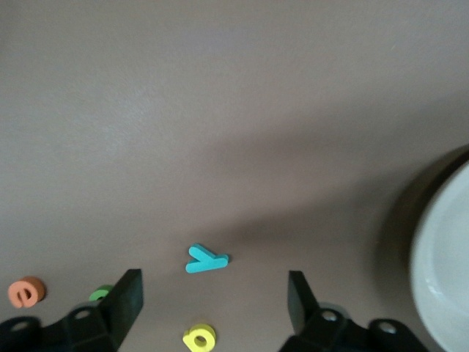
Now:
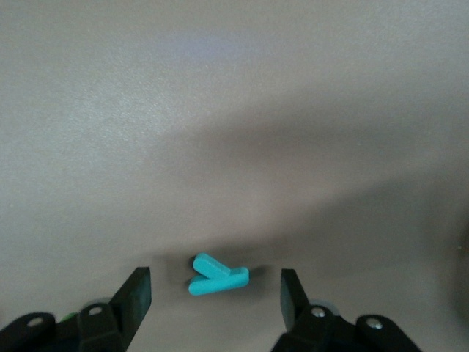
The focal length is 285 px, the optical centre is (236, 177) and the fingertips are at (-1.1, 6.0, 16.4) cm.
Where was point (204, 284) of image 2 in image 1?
[195, 265]
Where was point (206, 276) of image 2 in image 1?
[197, 259]
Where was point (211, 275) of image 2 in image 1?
[201, 259]
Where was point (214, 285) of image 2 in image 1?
[203, 266]
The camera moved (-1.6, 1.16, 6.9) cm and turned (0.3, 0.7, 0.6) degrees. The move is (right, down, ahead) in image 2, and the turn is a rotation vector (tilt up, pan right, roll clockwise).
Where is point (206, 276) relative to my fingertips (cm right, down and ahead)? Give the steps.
Same point in image 1: (197, 259)
Lens distortion: small
Corrected for the turn = (197, 259) rotated by (-0.3, -0.7, -0.6) degrees = (194, 261)
Shift in y = 261 - 276 = -15 px
Pixels from centre = 261 - 177 = 84 px
Depth = (focal length · move down - pixels from centre · move ahead) / shift = (285 · 1.16 - 84 · 6.9) / (-15) = (330.6 - 579.6) / (-15) = -249 / (-15) = 16.6 cm
Right of the camera = (x - centre x) · depth / focal length = (206 - 236) · 16.6 / 285 = -1.7 cm
Down from the camera = (y - centre y) · depth / focal length = (276 - 177) · 16.6 / 285 = 5.8 cm
Offset = (right, down, depth) - fingertips = (-1.7, 5.8, 16.6) - (-1.1, 6.0, 16.4) = (-0.6, -0.2, 0.2) cm
Would the fingertips close on that exact spot? yes
